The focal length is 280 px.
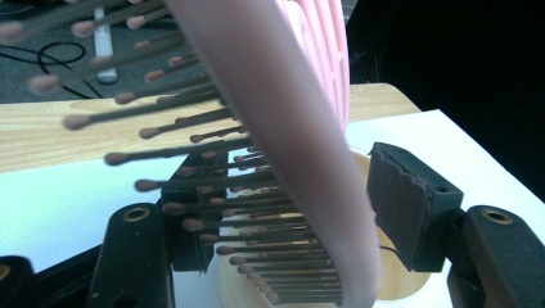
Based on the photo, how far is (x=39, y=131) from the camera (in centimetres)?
24.1

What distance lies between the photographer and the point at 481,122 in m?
0.794

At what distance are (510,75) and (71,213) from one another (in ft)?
3.166

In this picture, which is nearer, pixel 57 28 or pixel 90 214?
pixel 90 214

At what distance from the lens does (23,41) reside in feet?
3.882

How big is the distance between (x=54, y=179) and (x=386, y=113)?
1.291 feet

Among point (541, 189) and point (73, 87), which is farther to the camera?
point (73, 87)

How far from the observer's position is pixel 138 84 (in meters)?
1.208

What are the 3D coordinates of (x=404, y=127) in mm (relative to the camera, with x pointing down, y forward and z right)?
(-36, 375, 177)

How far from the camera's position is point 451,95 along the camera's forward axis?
0.853 m

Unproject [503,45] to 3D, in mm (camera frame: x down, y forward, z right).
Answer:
(-287, 730, 608)

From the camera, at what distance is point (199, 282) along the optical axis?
0.180 metres

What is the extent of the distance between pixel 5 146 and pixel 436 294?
366mm

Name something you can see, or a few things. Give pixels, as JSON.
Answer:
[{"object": "brush", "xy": [302, 128]}]

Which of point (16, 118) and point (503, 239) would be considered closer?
point (503, 239)

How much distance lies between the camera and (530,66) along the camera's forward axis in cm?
69.2

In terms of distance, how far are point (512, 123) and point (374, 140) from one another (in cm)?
65.2

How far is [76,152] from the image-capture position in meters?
0.238
